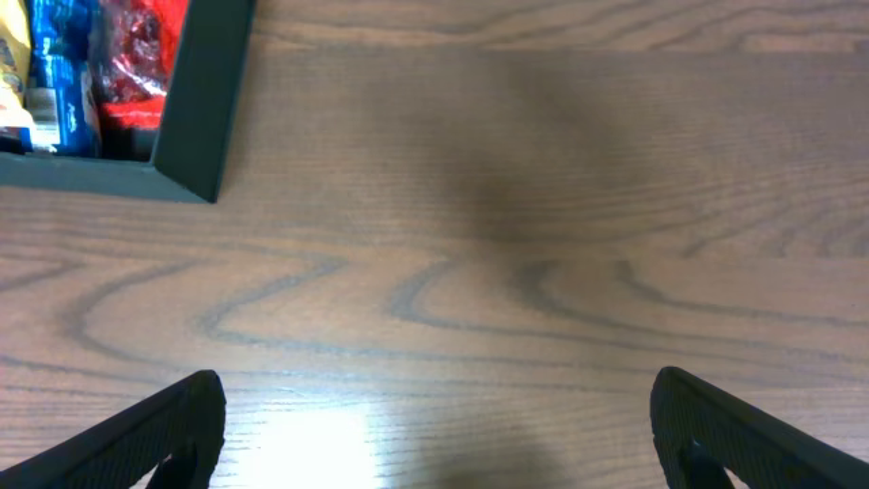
lateral correction for the box seen at [177, 175]:
left
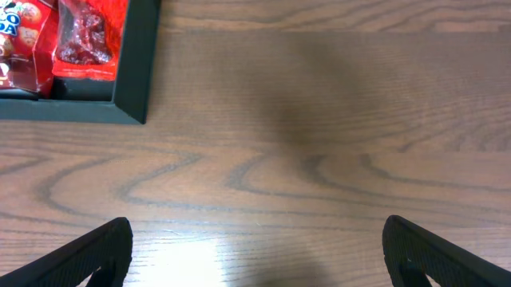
lateral correction for the box seen at [105, 108]:
left
